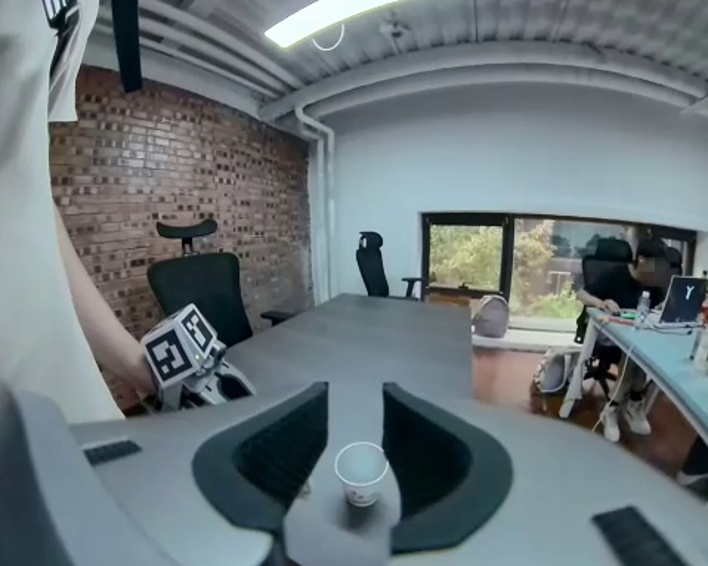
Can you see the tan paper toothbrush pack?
no
How far away from the viewer does the cup sit?
12.3 inches
Checking: how far is the spot at pixel (x=272, y=268) from the spot at pixel (x=218, y=260)?
42.0 inches
So how far away from us is the spot at pixel (x=385, y=226) in this picture?
86.0 inches
